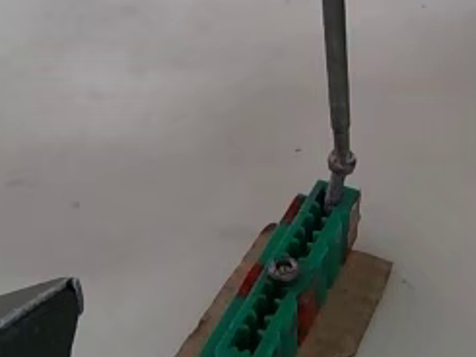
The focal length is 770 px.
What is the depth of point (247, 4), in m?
0.220
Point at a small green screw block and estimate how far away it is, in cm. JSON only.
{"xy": [249, 354], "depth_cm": 12.4}
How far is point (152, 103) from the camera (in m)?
0.188
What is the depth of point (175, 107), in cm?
18.7
